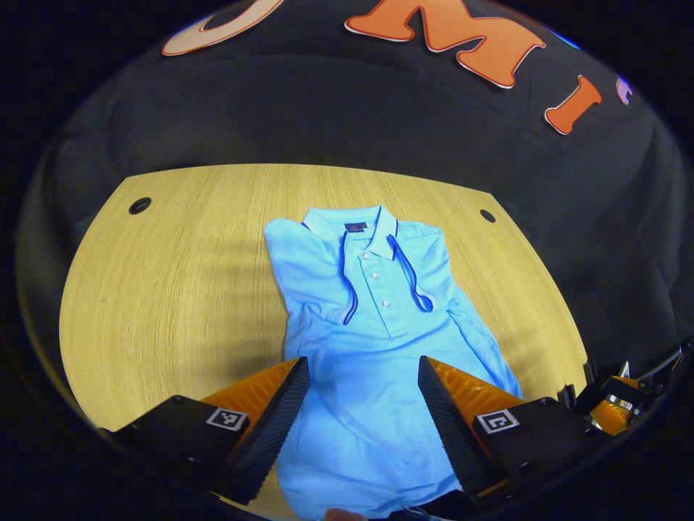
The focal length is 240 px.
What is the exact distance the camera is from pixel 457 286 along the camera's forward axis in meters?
0.38

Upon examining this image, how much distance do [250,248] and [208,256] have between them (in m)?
0.07

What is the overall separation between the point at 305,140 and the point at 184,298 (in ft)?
1.39

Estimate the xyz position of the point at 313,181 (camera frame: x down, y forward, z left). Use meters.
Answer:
(-0.202, 0.489, 0.078)

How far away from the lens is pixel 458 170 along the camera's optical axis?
555mm

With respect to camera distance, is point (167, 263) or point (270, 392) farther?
point (167, 263)

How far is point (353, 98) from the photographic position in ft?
1.15

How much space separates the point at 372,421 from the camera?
206 millimetres

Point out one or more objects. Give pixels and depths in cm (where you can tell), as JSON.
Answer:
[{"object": "table", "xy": [156, 289]}, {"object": "sleeve", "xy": [311, 271], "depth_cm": 32.0}, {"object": "shirt", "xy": [366, 341], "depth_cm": 27.7}]

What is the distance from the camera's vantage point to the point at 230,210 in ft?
1.26

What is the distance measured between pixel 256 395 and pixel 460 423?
0.314 ft

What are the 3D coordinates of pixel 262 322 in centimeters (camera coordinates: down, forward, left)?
(8.9, 27.3, 10.9)

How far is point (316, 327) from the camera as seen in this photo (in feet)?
0.88

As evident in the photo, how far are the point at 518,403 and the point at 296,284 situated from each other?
275 millimetres

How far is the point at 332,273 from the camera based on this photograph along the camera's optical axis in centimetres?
32.7

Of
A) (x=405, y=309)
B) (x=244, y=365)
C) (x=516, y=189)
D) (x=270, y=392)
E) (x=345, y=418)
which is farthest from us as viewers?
(x=516, y=189)

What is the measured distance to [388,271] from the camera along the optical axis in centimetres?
36.1

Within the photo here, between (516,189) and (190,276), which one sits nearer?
(190,276)
